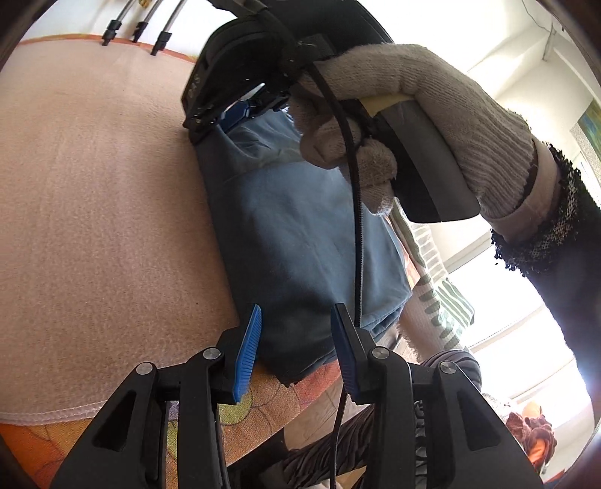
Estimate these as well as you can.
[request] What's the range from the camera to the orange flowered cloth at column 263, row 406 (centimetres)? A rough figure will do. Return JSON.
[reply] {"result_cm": 11}
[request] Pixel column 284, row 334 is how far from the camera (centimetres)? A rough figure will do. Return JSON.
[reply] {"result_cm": 13}
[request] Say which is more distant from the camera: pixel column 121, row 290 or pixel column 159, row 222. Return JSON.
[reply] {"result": "pixel column 159, row 222"}
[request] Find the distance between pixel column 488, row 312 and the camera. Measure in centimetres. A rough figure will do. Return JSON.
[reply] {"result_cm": 113}
